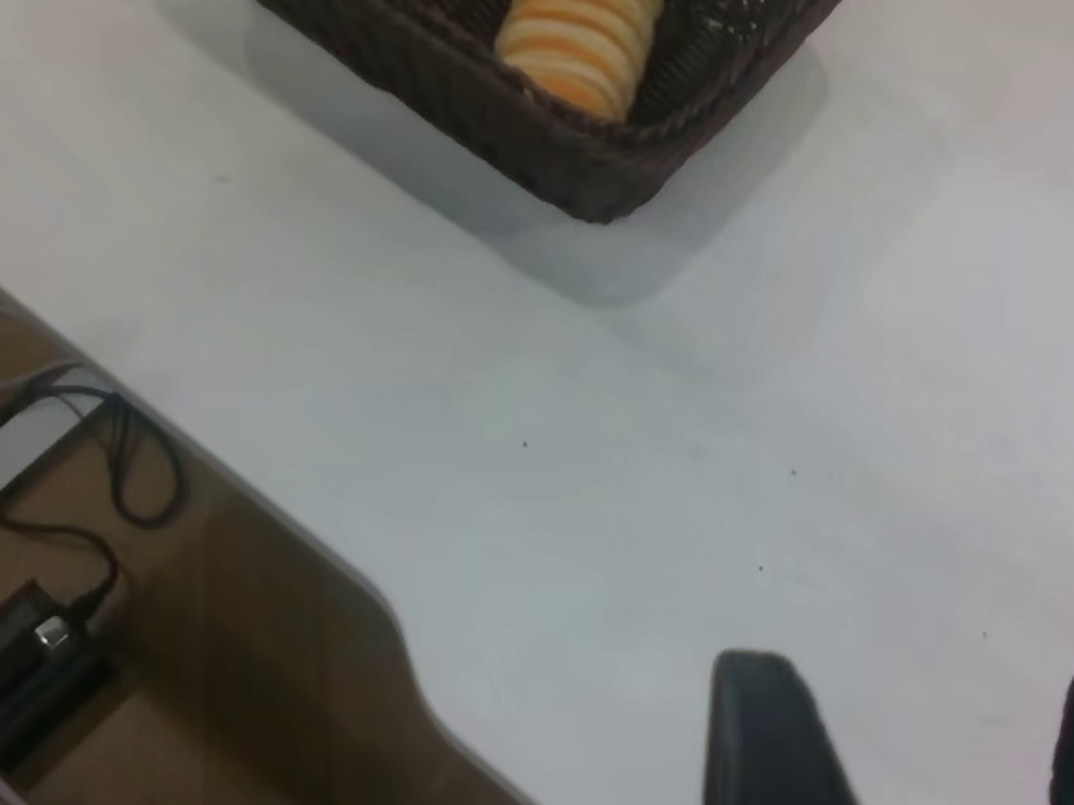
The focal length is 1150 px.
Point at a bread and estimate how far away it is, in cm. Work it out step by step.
Pixel: (581, 31)
Endpoints: (506, 17), (648, 57)
Size in pixels = sqrt((648 - 506)**2 + (57 - 17)**2) = 148 px
Real size ~ 6.4 cm
Depth = focal length * real size / size in pixels = 1150 * 6.4 / 148 = 49.7 cm
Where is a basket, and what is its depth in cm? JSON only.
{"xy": [447, 63], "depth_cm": 43.5}
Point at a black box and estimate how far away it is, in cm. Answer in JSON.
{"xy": [0, 675], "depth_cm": 115.3}
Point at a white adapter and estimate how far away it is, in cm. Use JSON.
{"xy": [10, 456], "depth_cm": 133.7}
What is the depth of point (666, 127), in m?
0.420
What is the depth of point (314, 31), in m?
0.519
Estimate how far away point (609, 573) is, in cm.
44.1
